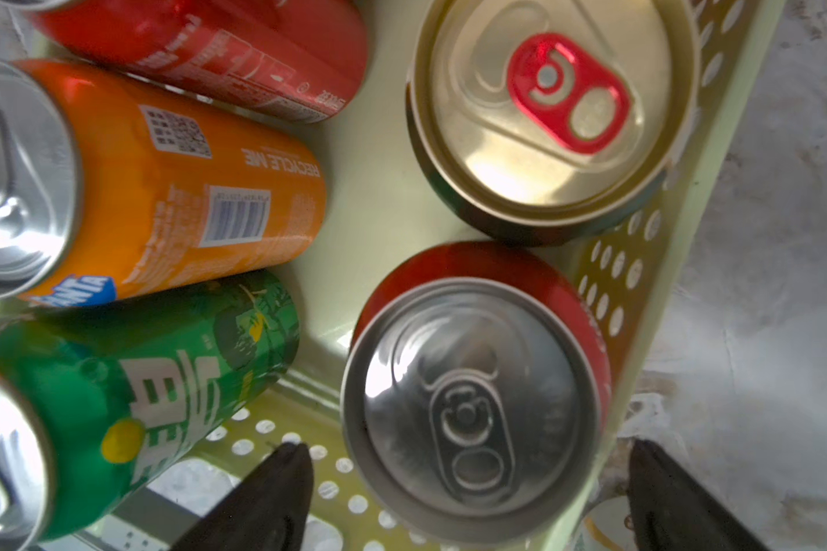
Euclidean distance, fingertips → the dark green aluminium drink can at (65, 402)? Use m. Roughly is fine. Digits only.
0.11
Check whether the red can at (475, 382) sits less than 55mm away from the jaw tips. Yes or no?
Yes
